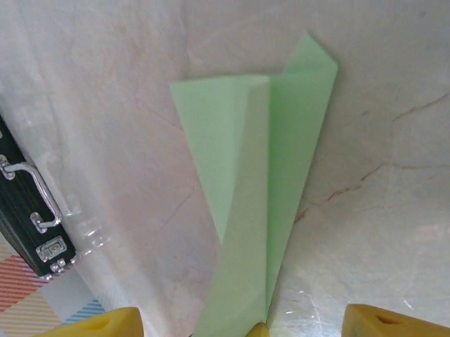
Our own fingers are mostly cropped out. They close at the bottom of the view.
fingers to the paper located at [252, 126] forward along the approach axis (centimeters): 5.7
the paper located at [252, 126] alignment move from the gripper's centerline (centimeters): 0.4 right, then 4.3 up
